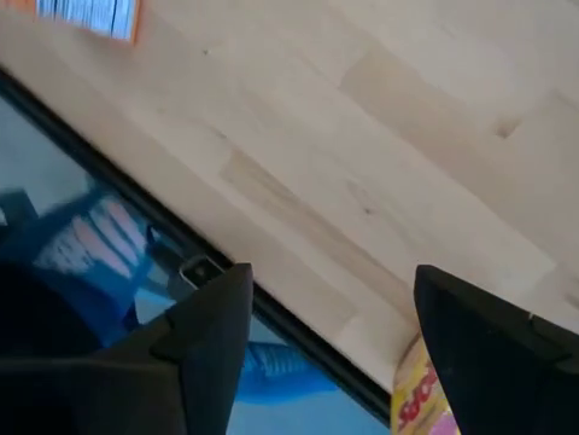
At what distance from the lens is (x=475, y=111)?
295 millimetres

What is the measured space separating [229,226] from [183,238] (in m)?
0.050

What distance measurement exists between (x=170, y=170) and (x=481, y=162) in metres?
0.279

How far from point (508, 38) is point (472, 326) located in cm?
28.2

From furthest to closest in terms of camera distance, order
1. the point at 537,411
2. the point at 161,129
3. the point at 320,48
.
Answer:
1. the point at 161,129
2. the point at 320,48
3. the point at 537,411

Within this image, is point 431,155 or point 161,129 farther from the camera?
point 161,129

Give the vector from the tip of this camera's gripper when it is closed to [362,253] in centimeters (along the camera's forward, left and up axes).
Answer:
(23.7, -5.1, -1.3)

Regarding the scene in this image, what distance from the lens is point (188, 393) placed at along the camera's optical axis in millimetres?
63

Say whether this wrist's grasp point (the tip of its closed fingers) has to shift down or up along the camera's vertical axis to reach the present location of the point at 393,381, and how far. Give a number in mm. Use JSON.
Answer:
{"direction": "down", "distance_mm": 124}

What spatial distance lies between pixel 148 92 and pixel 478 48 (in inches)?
11.30

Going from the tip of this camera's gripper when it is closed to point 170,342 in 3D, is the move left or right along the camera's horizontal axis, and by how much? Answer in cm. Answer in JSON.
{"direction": "left", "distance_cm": 3.3}

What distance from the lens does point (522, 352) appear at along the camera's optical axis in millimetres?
62

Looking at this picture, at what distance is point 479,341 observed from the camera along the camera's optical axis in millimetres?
74

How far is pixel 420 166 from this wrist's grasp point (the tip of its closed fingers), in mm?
234

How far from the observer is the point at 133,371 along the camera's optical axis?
1.77 inches

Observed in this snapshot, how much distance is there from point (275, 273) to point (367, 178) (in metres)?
0.126

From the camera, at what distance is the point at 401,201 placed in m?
0.326

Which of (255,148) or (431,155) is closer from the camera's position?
(431,155)

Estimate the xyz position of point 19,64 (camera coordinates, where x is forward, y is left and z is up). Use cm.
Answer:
(41.1, 27.9, 15.8)

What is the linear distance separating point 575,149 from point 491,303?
0.895 feet

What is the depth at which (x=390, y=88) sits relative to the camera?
0.309 metres

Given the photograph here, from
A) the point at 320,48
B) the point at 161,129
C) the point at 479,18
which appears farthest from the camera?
the point at 161,129

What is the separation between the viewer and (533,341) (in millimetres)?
63

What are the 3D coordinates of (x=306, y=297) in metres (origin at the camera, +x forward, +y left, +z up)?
(0.371, -0.017, -0.076)

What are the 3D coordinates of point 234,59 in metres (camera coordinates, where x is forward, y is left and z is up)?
(0.342, 0.047, 0.137)

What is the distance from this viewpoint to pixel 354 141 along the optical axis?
0.327m

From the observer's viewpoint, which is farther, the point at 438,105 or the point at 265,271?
the point at 265,271
